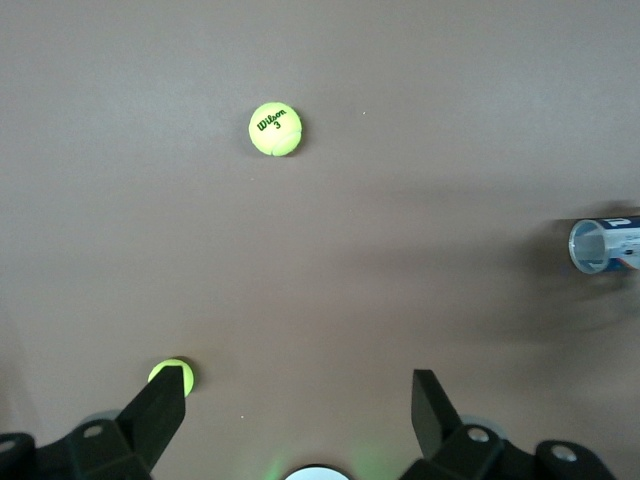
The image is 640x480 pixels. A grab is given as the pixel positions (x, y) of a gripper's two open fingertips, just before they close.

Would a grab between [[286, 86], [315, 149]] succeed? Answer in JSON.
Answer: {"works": false, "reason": "slips"}

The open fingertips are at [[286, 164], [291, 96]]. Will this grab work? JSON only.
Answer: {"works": true}

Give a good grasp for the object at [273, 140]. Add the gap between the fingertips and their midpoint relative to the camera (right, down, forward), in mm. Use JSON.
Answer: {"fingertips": [[267, 161], [287, 97]], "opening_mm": 87, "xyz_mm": [-61, -151, 513]}

